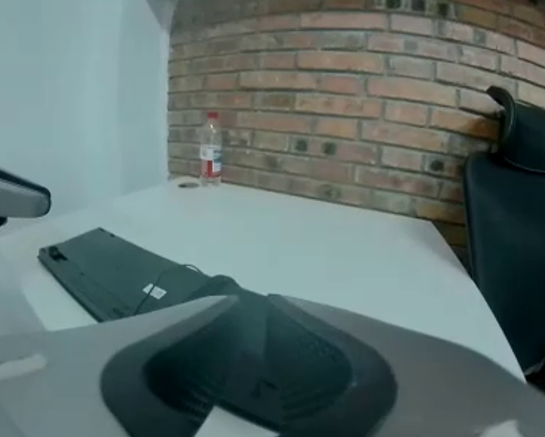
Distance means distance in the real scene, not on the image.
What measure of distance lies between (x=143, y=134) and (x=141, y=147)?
0.153 feet

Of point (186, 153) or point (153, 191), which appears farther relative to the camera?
point (186, 153)

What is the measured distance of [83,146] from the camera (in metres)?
0.497

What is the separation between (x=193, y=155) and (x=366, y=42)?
2.067 feet

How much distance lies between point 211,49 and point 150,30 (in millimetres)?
237

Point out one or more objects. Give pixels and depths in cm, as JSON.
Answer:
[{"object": "keyboard", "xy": [101, 269], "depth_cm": 25.1}]

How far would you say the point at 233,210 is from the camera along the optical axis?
52.1 centimetres

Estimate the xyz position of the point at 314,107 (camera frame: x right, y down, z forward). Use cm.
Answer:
(11.5, -29.3, 55.3)

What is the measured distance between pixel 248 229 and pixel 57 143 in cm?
57.3

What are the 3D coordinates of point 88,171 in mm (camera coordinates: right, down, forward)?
(-541, -125, 531)

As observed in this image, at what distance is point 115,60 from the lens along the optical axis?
1.568 feet

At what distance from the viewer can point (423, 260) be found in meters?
0.370

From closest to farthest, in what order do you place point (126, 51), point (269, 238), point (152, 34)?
point (269, 238) < point (126, 51) < point (152, 34)

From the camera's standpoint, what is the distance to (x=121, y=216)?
42.6 centimetres

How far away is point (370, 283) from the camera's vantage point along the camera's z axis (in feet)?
1.034

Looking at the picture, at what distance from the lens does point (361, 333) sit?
7.7 centimetres

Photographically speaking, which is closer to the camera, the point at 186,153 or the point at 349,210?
the point at 349,210

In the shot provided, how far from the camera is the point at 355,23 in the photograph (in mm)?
435
